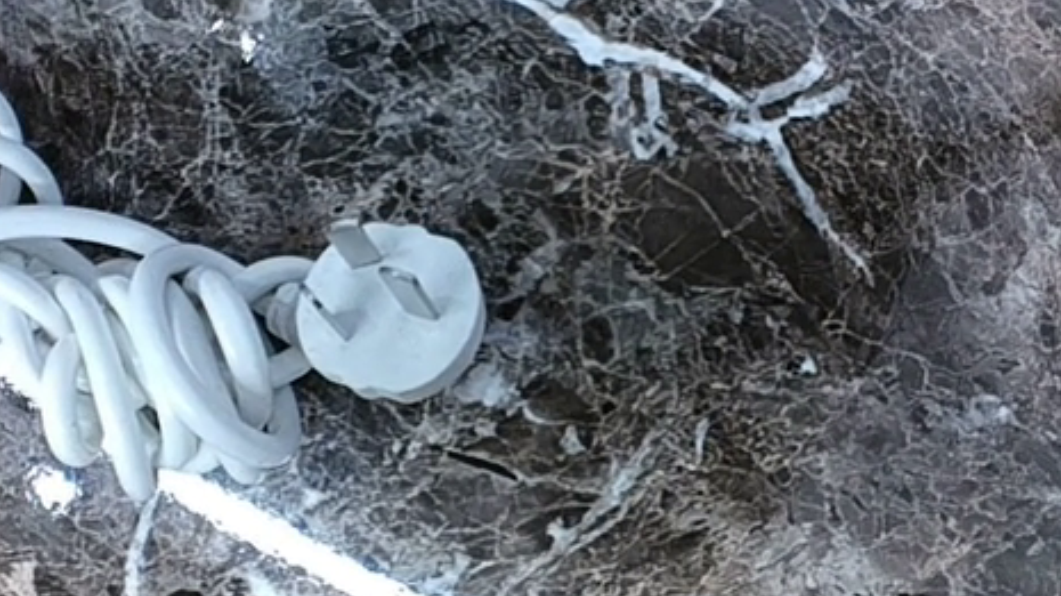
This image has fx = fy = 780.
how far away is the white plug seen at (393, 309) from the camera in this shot 14 cm.
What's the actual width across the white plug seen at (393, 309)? 3 cm.
